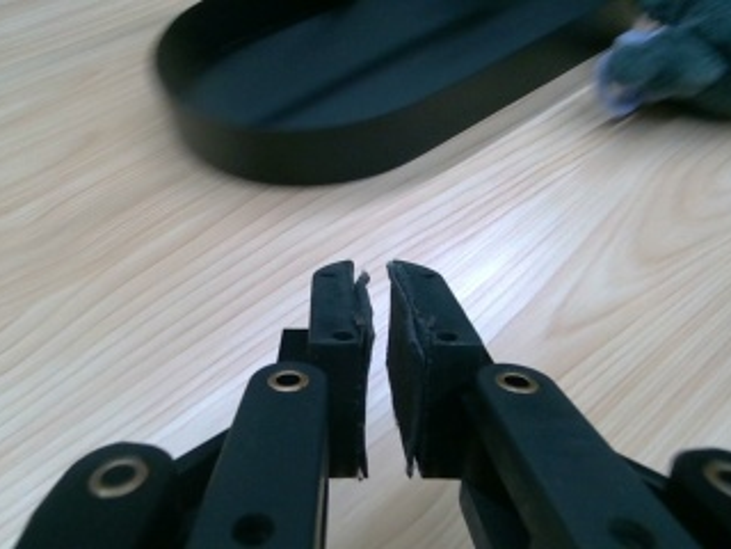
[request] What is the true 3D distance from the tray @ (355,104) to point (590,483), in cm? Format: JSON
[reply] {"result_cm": 22.1}
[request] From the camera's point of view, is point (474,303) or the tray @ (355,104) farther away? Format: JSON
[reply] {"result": "tray @ (355,104)"}
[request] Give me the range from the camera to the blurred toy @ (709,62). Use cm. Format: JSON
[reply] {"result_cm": 21.3}
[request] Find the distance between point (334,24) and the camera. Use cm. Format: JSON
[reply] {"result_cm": 29.7}
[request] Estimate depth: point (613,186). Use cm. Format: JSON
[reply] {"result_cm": 20.9}
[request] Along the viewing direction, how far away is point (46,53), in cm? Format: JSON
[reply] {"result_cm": 30.0}
